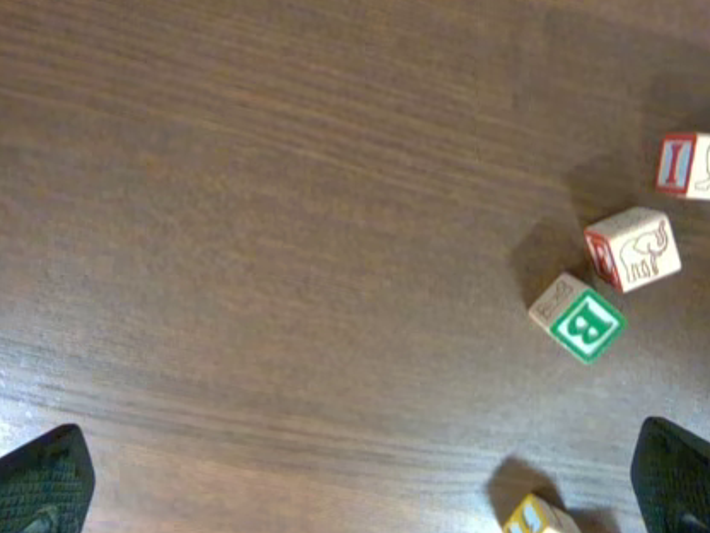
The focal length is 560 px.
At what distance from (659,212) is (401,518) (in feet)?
0.74

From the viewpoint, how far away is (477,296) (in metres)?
0.30

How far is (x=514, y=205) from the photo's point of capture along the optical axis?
0.29 m

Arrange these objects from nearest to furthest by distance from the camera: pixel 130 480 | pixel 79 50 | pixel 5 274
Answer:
pixel 79 50
pixel 5 274
pixel 130 480

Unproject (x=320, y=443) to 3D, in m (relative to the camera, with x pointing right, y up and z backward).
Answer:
(-0.019, -0.100, -0.316)

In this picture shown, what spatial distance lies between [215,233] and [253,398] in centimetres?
9.4

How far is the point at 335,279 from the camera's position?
29.5cm

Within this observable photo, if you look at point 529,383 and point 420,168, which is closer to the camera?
point 420,168

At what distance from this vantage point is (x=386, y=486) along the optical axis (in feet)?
1.06

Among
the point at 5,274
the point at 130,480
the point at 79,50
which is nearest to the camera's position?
the point at 79,50

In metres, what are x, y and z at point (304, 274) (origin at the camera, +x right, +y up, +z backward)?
(-0.026, -0.004, -0.295)

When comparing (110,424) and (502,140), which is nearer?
(502,140)

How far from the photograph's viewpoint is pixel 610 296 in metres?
0.30

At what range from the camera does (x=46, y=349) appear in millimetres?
301

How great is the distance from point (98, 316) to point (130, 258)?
37mm

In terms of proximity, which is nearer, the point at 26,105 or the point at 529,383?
the point at 26,105

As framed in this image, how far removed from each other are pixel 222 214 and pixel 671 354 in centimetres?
25.9

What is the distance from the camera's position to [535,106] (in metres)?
0.28

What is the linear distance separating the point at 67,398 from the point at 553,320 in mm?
263

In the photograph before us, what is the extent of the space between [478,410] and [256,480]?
0.436 ft

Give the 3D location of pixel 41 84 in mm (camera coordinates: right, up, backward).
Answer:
(-153, 89, -272)

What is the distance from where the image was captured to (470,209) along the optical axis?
0.945 ft

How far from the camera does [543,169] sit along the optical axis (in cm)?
28.4
